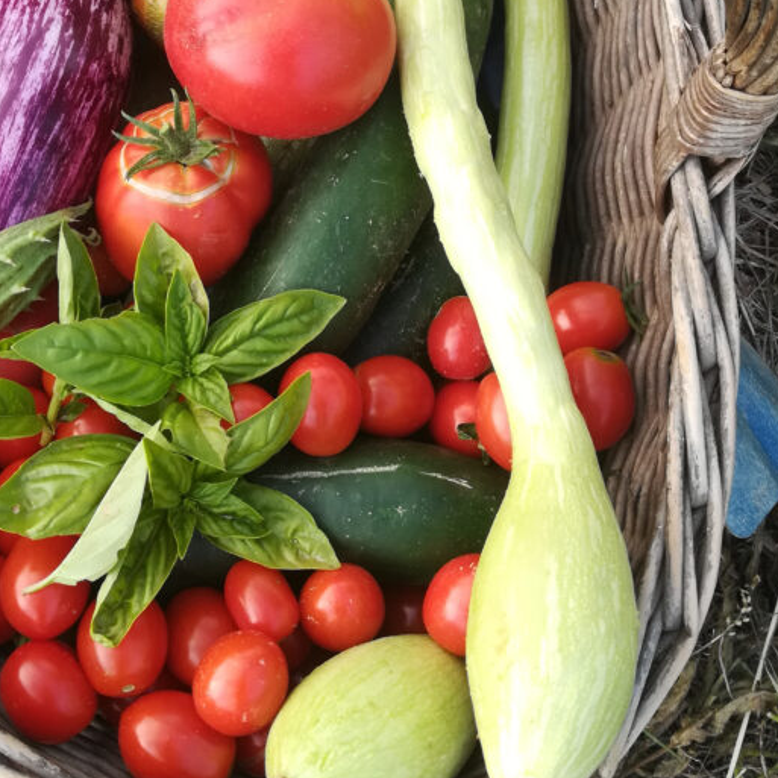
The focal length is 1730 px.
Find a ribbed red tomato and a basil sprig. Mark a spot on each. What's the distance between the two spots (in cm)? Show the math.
Ribbed red tomato: at (182, 187), depth ≈ 68.8 cm
Basil sprig: at (166, 425), depth ≈ 63.6 cm
Difference in the image plane ≈ 8.7 cm
Depth difference = 68.8 − 63.6 = 5.2 cm
Distance = √(difference in the image plane² + depth difference²) = √(8.7² + 5.2²) = 10.1 cm
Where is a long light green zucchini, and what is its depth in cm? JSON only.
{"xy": [552, 479], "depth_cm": 61.7}
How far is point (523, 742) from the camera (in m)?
0.581
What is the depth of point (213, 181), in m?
0.693
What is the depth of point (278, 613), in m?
0.658
